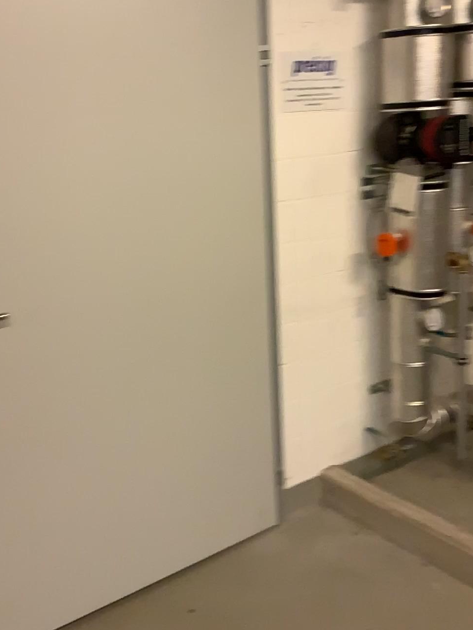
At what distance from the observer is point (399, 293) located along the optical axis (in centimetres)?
291

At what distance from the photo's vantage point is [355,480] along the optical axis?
9.87ft

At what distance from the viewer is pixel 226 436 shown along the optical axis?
2763 mm

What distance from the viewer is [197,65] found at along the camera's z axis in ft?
7.82

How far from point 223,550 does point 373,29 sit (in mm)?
1962

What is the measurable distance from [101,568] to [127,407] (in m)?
0.52

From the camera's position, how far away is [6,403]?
2219mm

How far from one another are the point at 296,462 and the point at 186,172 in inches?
48.2

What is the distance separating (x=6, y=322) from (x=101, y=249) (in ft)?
1.14

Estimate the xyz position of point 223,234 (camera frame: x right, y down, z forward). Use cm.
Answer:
(-4, -27, 258)

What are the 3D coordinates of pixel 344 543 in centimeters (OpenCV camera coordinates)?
(38, 80, 283)

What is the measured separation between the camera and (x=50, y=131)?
213cm

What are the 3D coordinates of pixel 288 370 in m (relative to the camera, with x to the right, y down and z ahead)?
(0.19, 0.20, 2.89)

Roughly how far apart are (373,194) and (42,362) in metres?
1.43

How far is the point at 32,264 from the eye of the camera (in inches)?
85.8

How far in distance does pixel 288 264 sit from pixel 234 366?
1.36ft

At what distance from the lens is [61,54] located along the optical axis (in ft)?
6.91

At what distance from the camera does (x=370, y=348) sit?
3.16 metres
